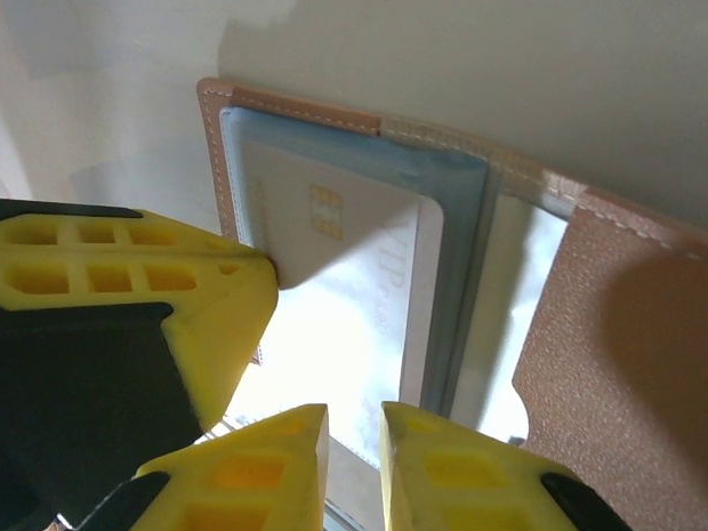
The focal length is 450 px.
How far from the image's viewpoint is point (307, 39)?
95 millimetres

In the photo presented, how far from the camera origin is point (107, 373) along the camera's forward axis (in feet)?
0.270

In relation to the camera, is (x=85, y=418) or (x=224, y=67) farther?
(x=224, y=67)

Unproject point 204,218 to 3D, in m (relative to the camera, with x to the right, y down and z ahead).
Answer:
(-0.054, -0.017, 0.160)

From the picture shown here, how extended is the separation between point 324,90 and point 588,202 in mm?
59

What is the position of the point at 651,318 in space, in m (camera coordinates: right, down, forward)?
(0.047, 0.008, 0.070)

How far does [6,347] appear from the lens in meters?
0.070

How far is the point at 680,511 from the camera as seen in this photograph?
0.270ft

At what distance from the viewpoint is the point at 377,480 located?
0.569ft

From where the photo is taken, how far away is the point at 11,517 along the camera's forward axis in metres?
0.095

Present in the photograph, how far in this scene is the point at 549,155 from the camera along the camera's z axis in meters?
0.075

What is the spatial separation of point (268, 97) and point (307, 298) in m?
0.051

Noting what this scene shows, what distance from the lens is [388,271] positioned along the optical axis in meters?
0.091

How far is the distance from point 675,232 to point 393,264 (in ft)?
0.150

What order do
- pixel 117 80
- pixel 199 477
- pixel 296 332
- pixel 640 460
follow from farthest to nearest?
1. pixel 117 80
2. pixel 296 332
3. pixel 640 460
4. pixel 199 477

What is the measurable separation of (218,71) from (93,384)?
0.083 metres

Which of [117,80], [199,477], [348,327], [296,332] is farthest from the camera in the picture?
[117,80]

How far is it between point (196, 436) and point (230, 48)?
9.4 cm

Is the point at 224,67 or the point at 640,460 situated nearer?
the point at 640,460

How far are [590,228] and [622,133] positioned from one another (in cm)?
1.5

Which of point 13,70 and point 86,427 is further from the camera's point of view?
point 13,70

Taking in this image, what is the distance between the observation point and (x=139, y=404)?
8.9cm

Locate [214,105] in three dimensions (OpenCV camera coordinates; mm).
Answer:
(-39, -45, 124)
